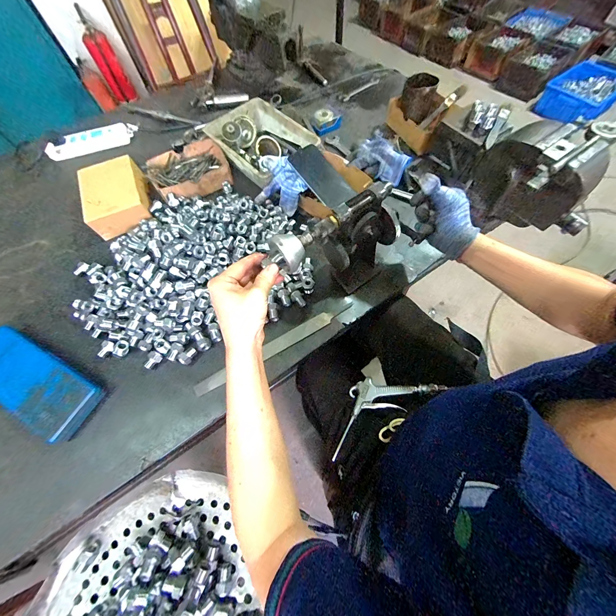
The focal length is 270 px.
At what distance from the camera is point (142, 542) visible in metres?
0.382

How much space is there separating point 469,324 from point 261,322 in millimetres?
1110

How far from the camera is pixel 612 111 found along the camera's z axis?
5.270ft

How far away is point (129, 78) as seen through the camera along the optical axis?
1.707 metres

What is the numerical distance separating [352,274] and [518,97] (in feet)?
7.680

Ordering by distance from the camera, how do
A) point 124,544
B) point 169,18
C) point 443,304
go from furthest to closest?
point 169,18 → point 443,304 → point 124,544

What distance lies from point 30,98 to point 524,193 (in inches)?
95.00

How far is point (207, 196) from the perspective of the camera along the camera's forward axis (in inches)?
25.31

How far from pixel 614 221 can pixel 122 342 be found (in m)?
2.094

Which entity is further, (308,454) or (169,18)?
(169,18)

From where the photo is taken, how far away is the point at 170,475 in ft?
1.314

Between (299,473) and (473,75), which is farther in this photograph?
(473,75)

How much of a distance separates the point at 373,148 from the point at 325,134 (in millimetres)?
165

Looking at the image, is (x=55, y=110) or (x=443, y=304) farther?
(x=55, y=110)

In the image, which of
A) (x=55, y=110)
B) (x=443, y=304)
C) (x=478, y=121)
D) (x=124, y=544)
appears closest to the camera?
(x=124, y=544)

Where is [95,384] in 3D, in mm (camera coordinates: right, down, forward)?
(-342, 123, 431)

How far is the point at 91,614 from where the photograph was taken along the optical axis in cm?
35.9

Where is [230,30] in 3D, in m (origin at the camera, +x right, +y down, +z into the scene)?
(-0.240, -0.858, 0.827)

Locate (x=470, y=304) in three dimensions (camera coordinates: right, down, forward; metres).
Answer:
(0.683, -0.016, 1.121)

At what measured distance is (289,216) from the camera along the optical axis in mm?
584

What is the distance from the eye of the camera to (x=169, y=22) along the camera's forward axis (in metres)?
1.303

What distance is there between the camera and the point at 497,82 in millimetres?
1823

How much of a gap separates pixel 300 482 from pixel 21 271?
89.8 cm
